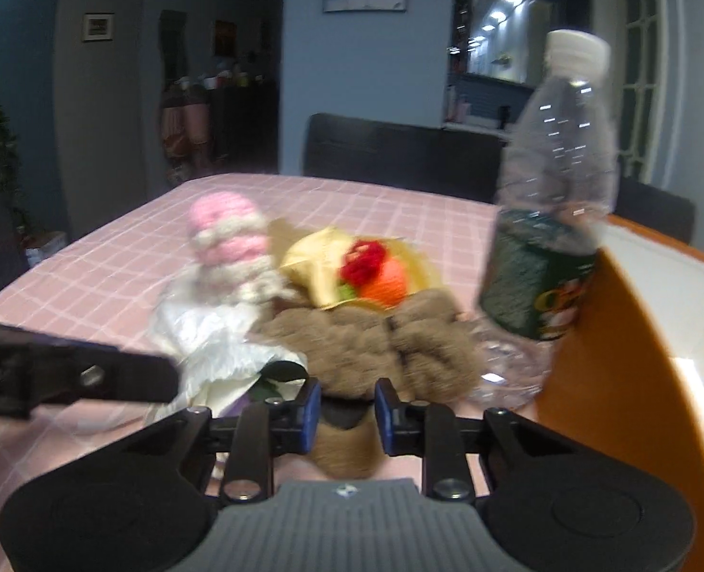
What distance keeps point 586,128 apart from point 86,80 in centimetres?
259.7

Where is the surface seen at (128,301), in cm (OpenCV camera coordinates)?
(-21.1, 1.2, 29.1)

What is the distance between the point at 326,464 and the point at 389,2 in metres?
2.045

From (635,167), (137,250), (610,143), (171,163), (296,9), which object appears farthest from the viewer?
(171,163)

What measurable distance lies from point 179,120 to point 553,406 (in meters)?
3.170

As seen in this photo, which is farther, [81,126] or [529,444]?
[81,126]

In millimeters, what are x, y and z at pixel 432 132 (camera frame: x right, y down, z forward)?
(161, -308, 659)

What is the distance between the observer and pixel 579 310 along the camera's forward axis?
174mm

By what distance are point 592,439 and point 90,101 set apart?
2.668 metres

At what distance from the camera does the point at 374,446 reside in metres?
0.170

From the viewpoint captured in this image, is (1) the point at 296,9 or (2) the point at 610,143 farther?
(1) the point at 296,9

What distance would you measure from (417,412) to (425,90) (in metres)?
1.923

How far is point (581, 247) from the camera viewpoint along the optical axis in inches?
5.81

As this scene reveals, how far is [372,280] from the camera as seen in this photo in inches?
9.05

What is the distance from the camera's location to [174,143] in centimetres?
242.8

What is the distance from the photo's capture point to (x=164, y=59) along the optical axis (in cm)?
212.5

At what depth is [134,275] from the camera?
13.06 inches

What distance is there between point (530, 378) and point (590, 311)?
57 mm

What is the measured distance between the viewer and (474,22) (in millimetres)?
1793

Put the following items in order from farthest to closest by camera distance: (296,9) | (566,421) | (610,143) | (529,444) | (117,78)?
1. (117,78)
2. (296,9)
3. (566,421)
4. (610,143)
5. (529,444)

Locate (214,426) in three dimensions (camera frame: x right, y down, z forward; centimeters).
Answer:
(-3.8, 3.8, 8.8)

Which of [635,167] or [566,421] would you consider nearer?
[566,421]

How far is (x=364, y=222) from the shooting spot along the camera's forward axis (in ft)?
1.581
